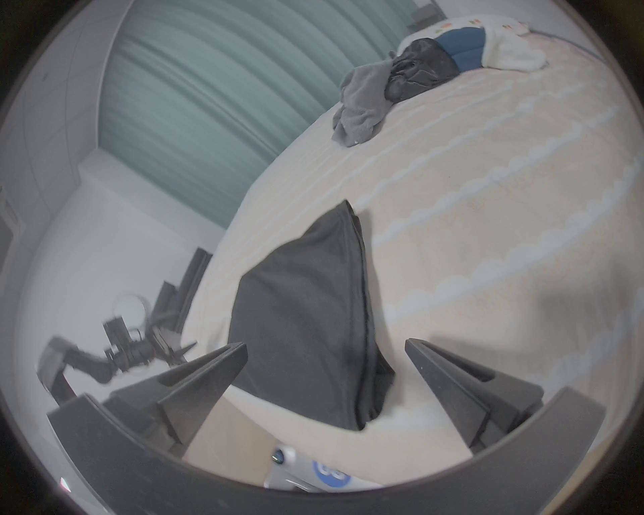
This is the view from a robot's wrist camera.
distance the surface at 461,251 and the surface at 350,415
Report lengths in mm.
Roughly 145mm.
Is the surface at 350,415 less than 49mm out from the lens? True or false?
False
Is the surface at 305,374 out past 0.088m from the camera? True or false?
True
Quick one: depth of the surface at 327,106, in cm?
It's about 110.2cm away.
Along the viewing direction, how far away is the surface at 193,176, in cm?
I'd estimate 169.0cm.
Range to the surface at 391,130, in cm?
Around 25.6cm.
